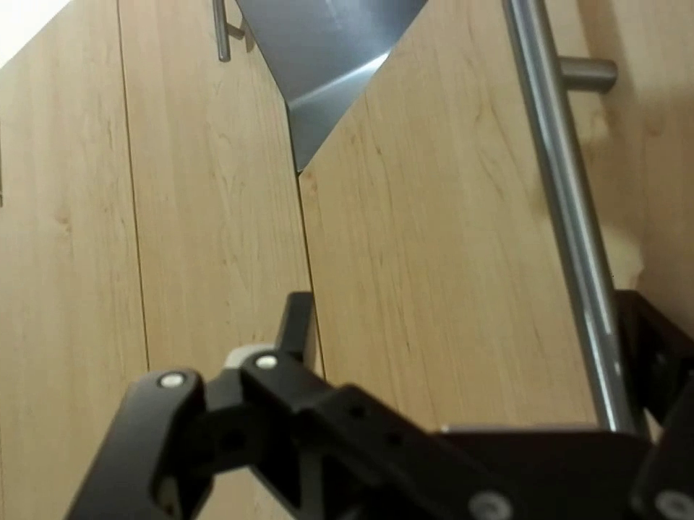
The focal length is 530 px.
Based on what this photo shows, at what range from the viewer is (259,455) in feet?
0.38

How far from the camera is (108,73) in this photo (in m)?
0.70

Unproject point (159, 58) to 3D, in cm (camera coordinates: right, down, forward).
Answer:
(-21.9, -23.6, 62.9)

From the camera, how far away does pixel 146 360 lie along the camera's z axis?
2.012ft

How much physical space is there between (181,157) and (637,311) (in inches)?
21.24

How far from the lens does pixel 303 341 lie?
127 mm

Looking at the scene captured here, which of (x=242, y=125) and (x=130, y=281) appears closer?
(x=242, y=125)

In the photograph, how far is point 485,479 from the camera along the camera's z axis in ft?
0.24

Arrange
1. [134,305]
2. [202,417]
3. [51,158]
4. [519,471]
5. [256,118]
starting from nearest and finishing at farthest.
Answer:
[519,471] < [202,417] < [256,118] < [134,305] < [51,158]

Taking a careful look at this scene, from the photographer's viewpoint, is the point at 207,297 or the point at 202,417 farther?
the point at 207,297

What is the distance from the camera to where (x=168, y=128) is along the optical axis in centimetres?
61.0

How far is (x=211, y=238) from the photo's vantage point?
0.56 meters

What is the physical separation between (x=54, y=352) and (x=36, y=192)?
242 mm

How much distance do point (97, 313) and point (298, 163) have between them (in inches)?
14.50

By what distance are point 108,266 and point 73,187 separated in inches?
5.74

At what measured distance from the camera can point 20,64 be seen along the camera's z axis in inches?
33.79

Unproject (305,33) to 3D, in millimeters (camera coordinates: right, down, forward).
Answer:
(-33, -179, 421)
